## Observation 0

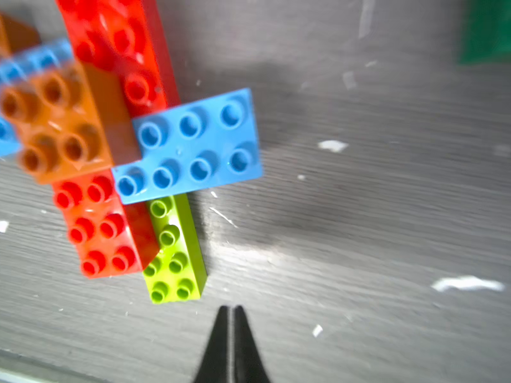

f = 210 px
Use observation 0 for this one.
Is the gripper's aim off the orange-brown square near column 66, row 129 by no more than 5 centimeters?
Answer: no
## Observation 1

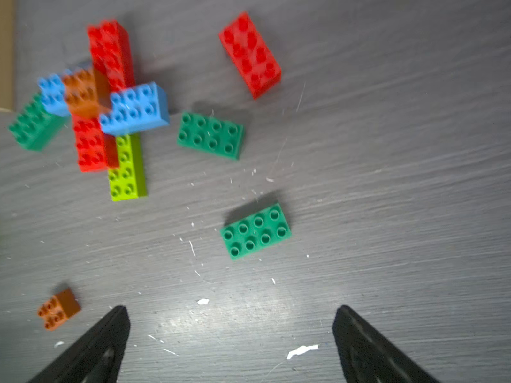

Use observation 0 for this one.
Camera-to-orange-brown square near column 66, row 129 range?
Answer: 7.8 centimeters
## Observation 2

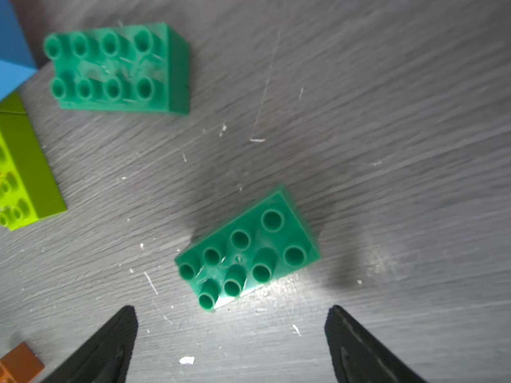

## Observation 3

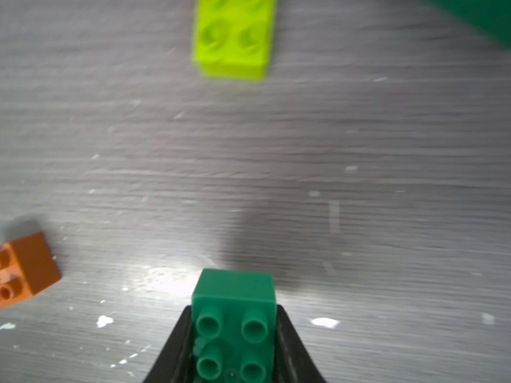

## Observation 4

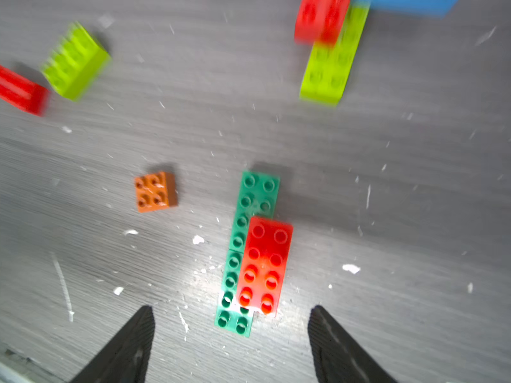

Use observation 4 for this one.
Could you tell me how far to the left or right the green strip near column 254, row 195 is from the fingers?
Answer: 1.5 centimeters right
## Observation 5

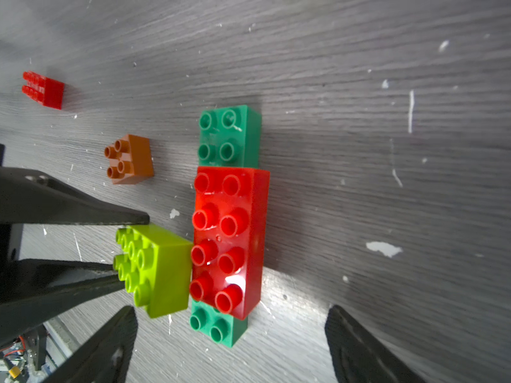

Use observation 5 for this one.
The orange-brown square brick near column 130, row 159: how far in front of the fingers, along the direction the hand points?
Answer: 10.2 centimeters
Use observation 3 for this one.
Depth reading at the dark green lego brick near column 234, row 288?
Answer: 7.9 centimeters
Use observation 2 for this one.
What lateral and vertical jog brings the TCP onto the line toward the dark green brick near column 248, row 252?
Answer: 0.5 centimeters right; 2.3 centimeters up
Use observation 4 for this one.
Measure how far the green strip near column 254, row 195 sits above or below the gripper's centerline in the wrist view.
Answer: 0.7 centimeters up
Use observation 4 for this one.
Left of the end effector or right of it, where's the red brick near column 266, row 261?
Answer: right
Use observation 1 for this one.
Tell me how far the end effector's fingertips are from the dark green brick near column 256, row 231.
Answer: 11.4 centimeters
